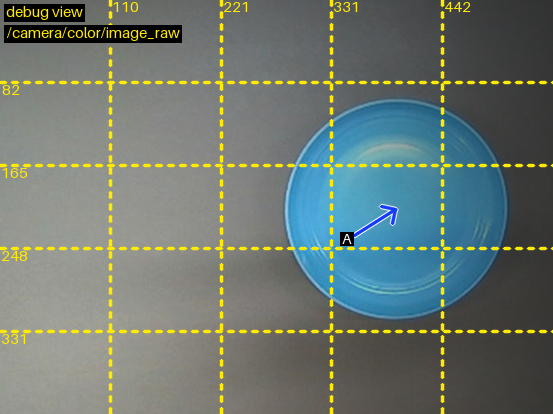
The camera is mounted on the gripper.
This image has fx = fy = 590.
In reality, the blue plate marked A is 0.197 meters wide.
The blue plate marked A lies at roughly 0.544 meters from the camera.
